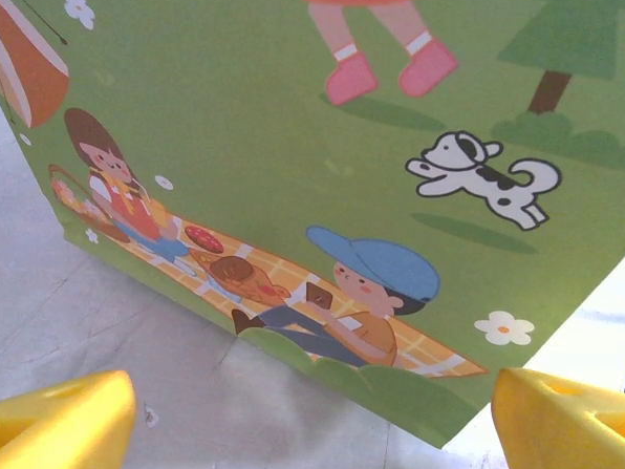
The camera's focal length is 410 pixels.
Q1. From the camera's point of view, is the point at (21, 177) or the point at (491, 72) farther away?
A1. The point at (21, 177) is the more distant one.

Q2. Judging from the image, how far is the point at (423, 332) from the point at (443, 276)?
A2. I'd say 2.4 centimeters.

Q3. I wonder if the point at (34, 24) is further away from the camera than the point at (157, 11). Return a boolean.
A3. true

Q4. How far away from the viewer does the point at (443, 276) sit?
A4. Roughly 9.7 centimeters from the viewpoint.

